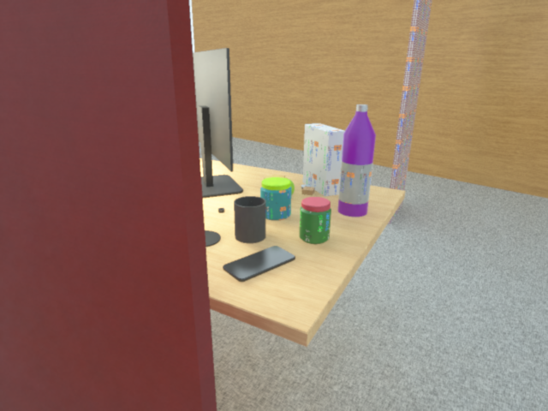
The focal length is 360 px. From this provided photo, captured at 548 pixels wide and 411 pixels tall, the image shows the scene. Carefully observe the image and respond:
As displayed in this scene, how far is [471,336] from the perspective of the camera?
4.871 feet

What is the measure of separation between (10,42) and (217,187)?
0.965m

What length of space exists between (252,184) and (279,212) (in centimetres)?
34.9

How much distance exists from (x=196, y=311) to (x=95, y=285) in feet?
0.416

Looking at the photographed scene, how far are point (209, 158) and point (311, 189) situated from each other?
362 mm

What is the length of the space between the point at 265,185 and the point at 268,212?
78 mm

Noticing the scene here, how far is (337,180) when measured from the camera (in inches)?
47.77

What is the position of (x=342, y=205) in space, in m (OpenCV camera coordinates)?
(0.201, -0.001, 1.060)

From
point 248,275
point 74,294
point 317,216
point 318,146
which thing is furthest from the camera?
point 318,146

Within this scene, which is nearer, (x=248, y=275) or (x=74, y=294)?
(x=74, y=294)

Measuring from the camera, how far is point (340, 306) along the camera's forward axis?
5.453ft

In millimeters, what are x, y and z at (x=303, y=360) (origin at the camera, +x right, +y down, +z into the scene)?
(111, 580, 1361)

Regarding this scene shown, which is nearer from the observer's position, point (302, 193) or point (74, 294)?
point (74, 294)

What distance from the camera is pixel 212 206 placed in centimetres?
112.2

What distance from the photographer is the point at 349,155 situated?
1000mm

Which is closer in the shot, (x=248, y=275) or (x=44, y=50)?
(x=44, y=50)

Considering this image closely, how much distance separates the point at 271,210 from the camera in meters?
1.010

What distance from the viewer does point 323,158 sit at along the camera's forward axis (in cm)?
119.4

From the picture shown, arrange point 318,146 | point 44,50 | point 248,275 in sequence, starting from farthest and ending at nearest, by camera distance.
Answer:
1. point 318,146
2. point 248,275
3. point 44,50

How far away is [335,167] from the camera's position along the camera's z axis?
1.192 m

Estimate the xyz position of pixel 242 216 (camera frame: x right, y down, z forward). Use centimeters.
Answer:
(-7.5, 2.6, 87.0)

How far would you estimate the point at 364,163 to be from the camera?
99.7cm

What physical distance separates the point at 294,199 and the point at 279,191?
7.84 inches
